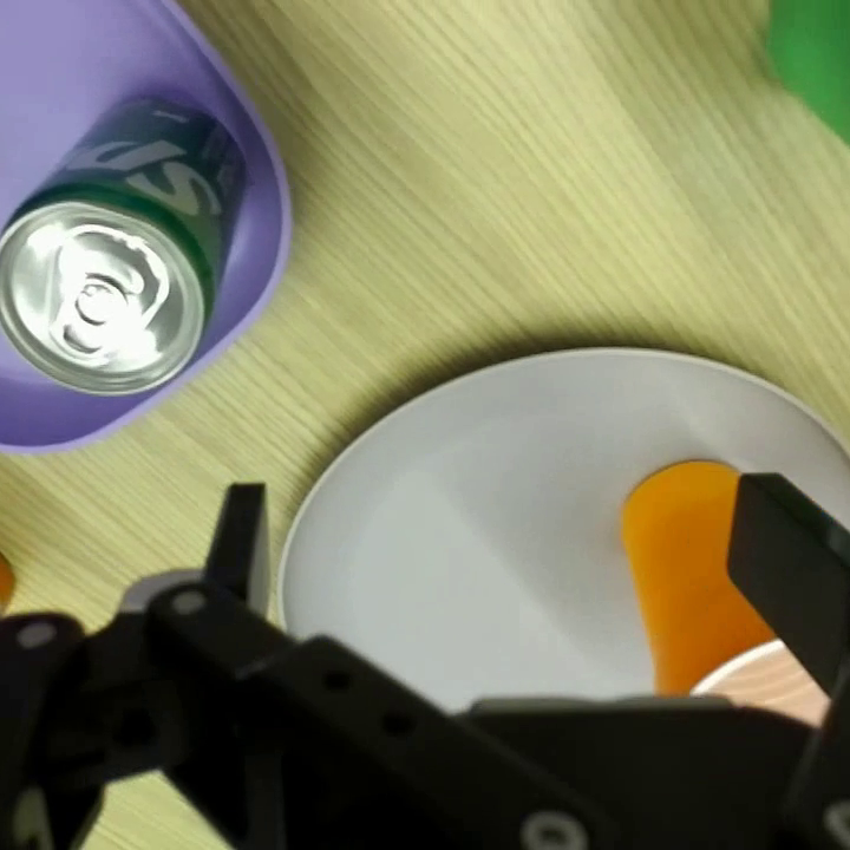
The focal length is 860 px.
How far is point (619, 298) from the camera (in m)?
0.329
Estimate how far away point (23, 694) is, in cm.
9.5
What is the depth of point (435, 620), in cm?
41.6
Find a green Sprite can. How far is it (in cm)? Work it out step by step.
Position in the image: (112, 246)
Edges: (14, 215), (220, 272)
Apparent span = sqrt((220 - 14)**2 + (272 - 215)**2) = 214 px
Actual span ~ 5.1 cm
Distance from the camera = focal length * actual span / apparent span = 860 * 5.1 / 214 = 20.5 cm
